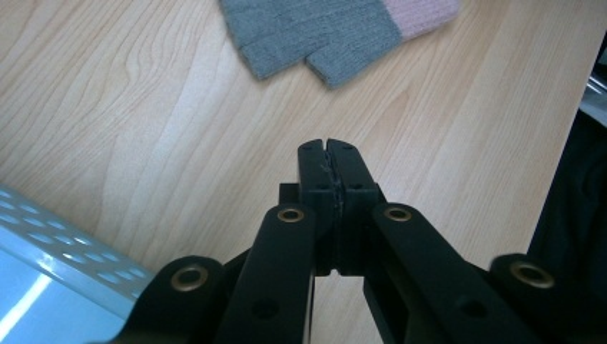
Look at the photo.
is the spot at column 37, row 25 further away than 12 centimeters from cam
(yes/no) Yes.
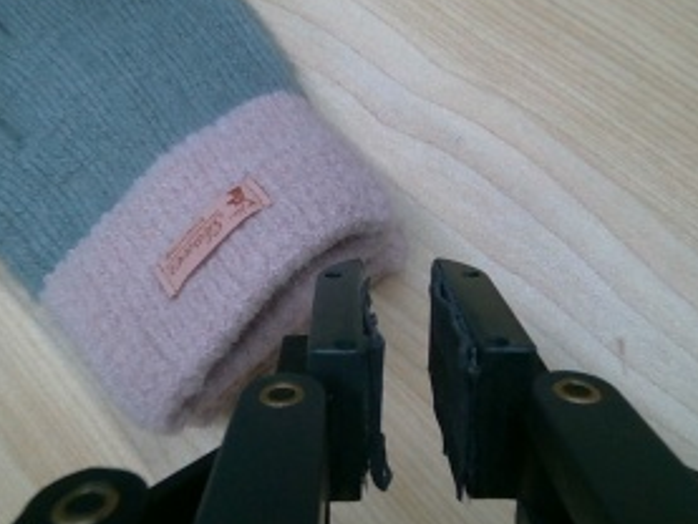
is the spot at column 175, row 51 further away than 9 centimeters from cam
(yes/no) Yes.
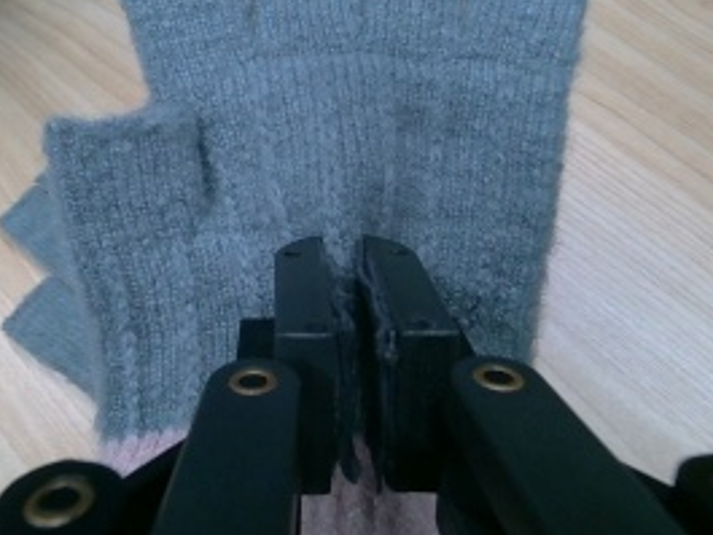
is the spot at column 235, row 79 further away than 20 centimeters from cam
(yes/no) No.
